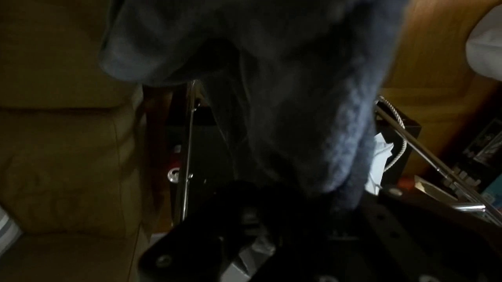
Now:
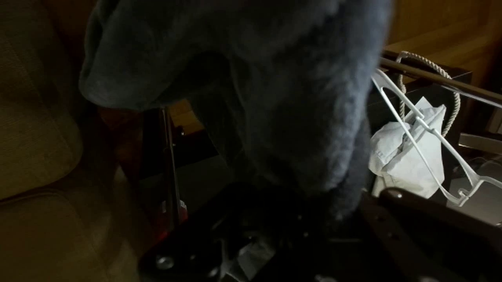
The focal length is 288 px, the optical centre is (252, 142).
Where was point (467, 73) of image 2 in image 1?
[416, 126]
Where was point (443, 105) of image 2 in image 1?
[392, 143]
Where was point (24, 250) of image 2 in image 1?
[75, 147]
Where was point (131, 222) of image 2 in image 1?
[142, 157]
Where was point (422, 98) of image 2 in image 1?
[380, 133]
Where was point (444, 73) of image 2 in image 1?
[400, 121]
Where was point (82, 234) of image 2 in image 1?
[115, 149]
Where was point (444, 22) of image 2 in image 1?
[430, 84]
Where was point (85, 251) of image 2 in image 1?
[112, 162]
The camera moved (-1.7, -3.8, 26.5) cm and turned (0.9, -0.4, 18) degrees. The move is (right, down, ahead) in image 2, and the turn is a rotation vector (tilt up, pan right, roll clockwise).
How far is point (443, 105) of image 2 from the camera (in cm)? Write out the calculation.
In image 1: (392, 143)
Lens distortion: small
Corrected for the turn = (392, 143) rotated by (-0.9, 0.4, -18) degrees = (388, 104)
Disparity in x = 388 - 443 = -55 px
Pixels from centre = 388 - 252 = 136 px
Depth = (focal length · move right - pixels from centre · move ahead) / disparity = (288 · (-1.7) - 136 · 26.5) / (-55) = (-489.6 - 3604) / (-55) = -4093.6 / (-55) = 74.4 cm
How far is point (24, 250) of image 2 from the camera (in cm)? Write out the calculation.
In image 1: (75, 147)
Lens distortion: small
Corrected for the turn = (75, 147) rotated by (-0.9, 0.4, -18) degrees = (88, 205)
Disparity in x = 88 - 24 = 64 px
Pixels from centre = 88 - 252 = -164 px
Depth = (focal length · move right - pixels from centre · move ahead) / disparity = (288 · (-1.7) - (-164) · 26.5) / 64 = (-489.6 - (-4346)) / 64 = 3856.4 / 64 = 60.3 cm
